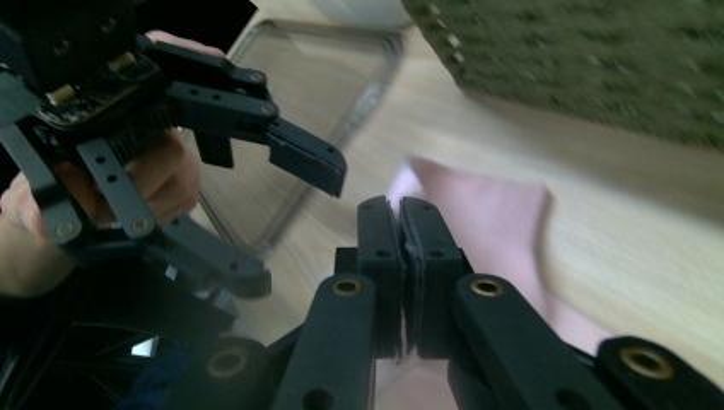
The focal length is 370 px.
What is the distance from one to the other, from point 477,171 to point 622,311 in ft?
0.277

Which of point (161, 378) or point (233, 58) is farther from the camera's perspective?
point (233, 58)

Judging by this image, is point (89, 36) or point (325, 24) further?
point (325, 24)

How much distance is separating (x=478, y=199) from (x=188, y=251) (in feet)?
0.416

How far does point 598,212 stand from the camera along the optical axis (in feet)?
0.464

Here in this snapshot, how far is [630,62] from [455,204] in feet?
0.294

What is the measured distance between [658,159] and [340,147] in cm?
17.5

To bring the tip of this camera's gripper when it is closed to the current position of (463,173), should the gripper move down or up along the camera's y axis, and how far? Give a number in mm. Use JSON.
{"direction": "up", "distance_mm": 22}

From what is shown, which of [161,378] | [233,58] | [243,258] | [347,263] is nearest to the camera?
[347,263]

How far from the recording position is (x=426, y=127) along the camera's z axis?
217 mm

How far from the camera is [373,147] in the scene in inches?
9.40

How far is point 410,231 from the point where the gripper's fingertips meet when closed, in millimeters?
21

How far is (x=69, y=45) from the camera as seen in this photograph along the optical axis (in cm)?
14.2

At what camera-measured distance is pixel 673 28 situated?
3.87 inches

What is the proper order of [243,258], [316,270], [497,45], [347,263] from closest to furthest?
[347,263] → [243,258] → [497,45] → [316,270]

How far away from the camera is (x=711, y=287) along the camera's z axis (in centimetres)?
11.3

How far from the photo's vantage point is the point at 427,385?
155mm

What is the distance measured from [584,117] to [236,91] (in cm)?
15.6

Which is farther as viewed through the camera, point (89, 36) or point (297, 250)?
point (297, 250)

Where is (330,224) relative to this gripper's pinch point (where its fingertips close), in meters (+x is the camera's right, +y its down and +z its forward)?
(-0.028, 0.007, 0.122)

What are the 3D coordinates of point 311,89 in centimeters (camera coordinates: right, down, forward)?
(-4.3, -9.8, 31.8)

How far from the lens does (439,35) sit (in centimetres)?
17.7

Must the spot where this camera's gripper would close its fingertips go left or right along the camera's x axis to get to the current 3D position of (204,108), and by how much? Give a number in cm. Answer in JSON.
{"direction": "left", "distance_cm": 7.8}

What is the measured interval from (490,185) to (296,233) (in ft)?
0.438

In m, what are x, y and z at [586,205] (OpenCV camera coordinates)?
(0.089, 0.001, 0.145)

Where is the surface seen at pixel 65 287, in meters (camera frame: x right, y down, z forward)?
(-0.300, 0.086, 0.374)

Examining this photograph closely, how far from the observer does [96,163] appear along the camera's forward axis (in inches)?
5.50
